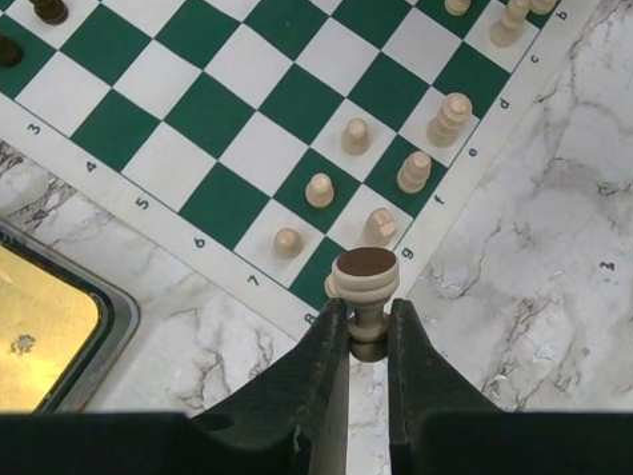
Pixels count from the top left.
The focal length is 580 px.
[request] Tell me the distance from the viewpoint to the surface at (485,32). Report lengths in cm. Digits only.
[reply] 34.8
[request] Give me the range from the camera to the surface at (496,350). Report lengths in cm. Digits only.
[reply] 32.0
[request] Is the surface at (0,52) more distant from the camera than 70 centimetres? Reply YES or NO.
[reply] NO.
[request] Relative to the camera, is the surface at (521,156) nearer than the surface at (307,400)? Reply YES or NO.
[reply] NO.
